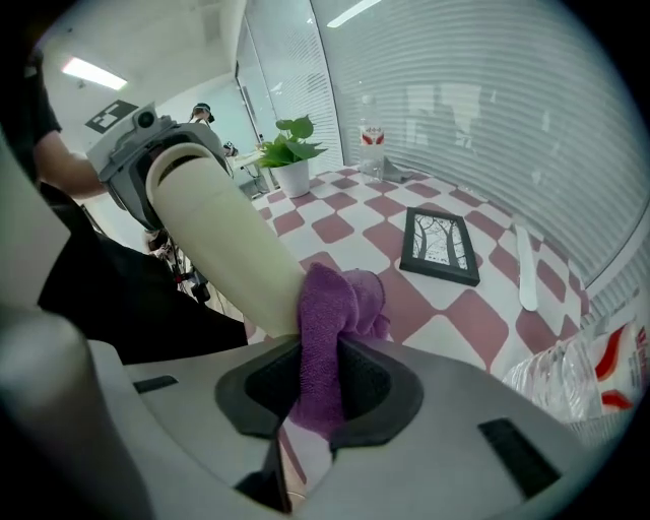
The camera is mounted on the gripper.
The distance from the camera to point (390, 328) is 6.1 inches.
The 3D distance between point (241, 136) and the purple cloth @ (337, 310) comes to 145.1 inches.
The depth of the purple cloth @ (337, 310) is 3.9 inches.
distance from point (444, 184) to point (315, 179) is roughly 16.3 inches
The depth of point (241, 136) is 92.5 inches.
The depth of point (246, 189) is 100.6 inches.
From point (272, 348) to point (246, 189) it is 123.7 inches.
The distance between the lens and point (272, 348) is 3.0 inches.
